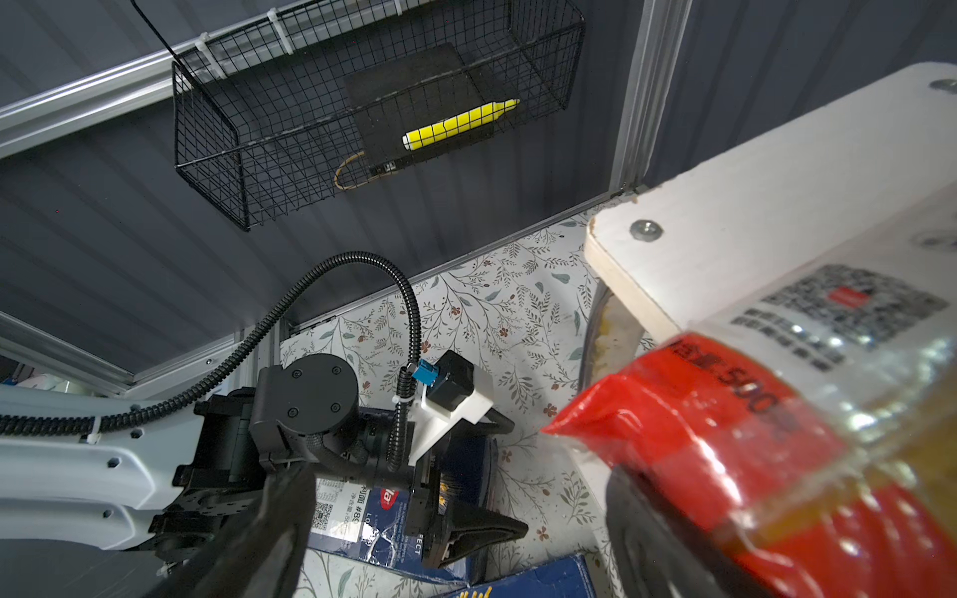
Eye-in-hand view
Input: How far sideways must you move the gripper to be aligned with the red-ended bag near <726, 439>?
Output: right: 0.05 m
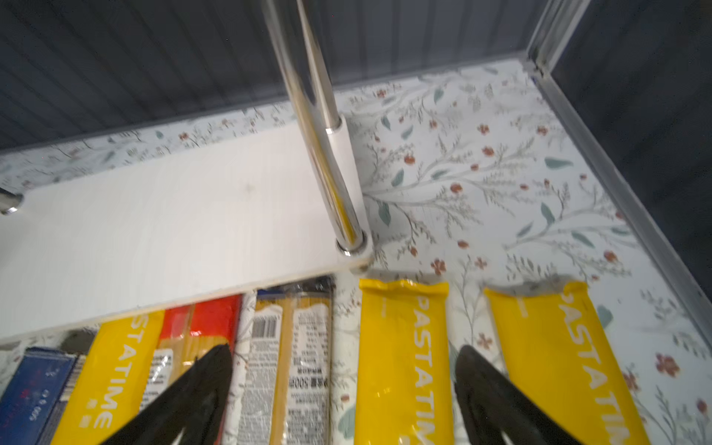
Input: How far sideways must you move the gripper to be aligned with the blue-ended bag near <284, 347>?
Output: left: 0.06 m
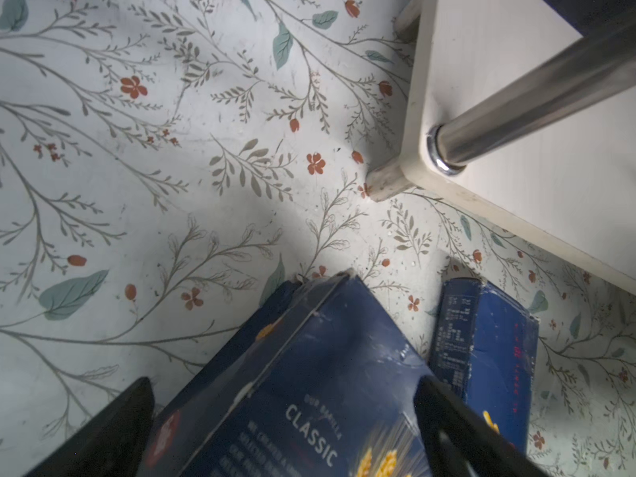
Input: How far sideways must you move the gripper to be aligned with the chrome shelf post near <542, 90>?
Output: right: 0.11 m
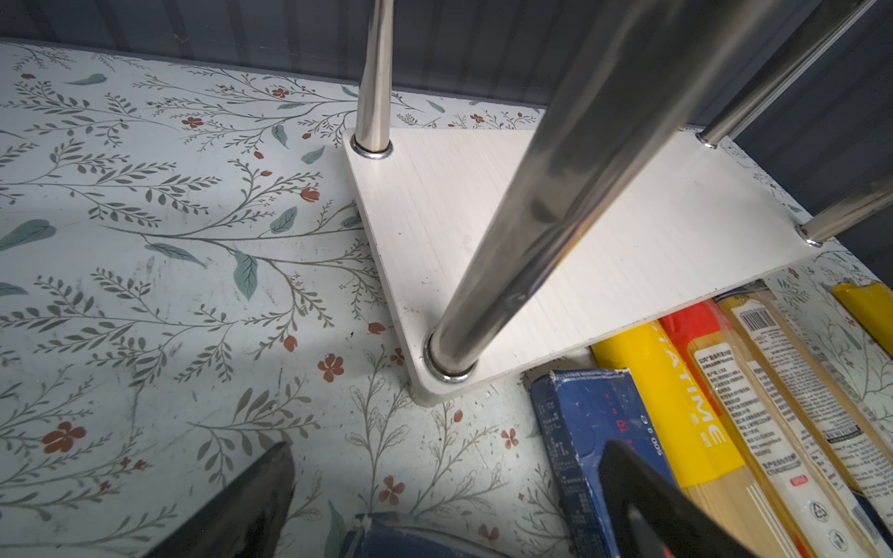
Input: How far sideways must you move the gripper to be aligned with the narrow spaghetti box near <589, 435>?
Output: right: 0.09 m
